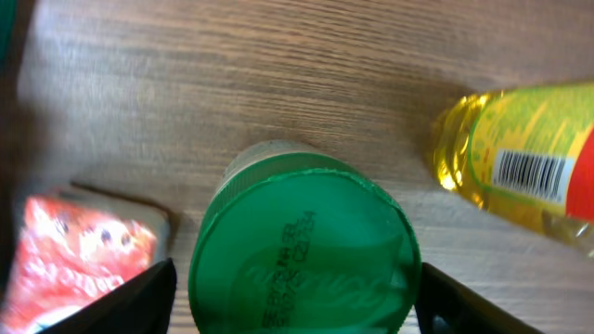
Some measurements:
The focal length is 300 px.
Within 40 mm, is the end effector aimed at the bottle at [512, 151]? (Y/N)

N

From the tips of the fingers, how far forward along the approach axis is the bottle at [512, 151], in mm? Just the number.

42

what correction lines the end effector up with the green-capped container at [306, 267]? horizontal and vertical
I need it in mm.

right: 4, up: 14

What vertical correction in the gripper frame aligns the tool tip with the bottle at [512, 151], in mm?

up: 26

